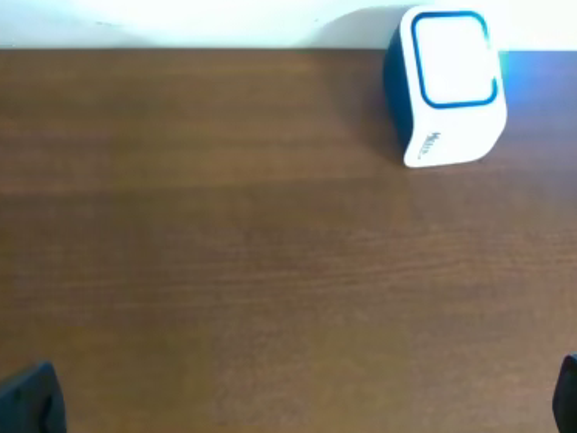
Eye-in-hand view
Measured at the fingertips, my distance to the white barcode scanner is 39.4 centimetres.
